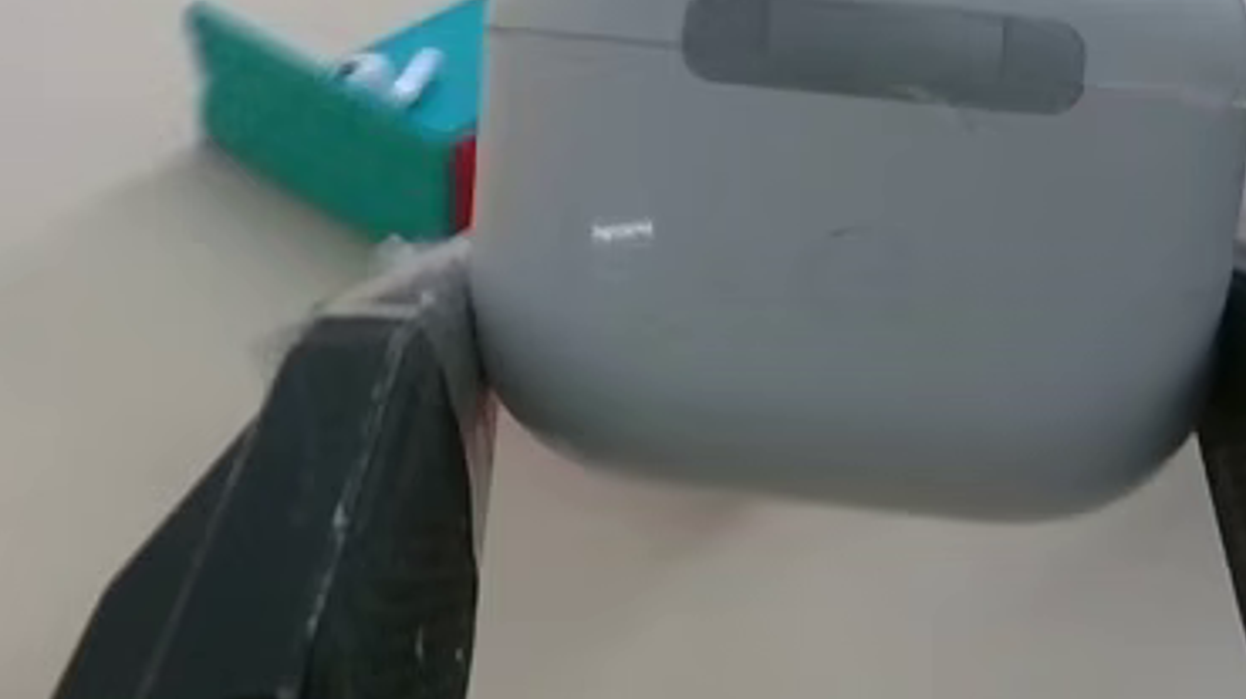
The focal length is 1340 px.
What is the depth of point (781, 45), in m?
0.085
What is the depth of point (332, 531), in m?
0.065
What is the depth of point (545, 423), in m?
0.093
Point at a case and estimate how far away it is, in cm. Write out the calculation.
Pixel: (866, 173)
Opposite edges: (484, 143), (1233, 218)
Apparent size = √((1233 - 484)² + (218 - 143)²) = 753 px
Real size ≈ 5.0 cm
Distance from the camera = focal length × real size / apparent size = 1340 × 5.0 / 753 = 8.9 cm
